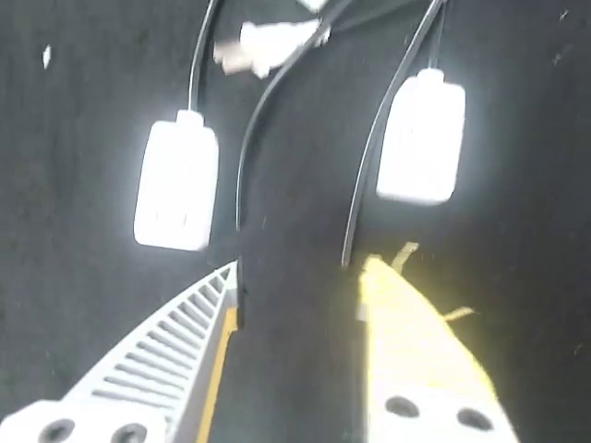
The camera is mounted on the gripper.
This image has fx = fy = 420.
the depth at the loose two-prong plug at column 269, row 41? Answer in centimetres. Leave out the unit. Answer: 19.1
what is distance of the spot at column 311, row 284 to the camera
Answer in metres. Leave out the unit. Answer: 0.195
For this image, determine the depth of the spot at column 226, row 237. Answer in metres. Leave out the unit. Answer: 0.194
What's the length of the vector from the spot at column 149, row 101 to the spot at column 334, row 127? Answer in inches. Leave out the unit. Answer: 3.4
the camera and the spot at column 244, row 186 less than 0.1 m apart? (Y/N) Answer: N
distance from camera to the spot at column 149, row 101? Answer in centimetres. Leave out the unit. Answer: 19.2
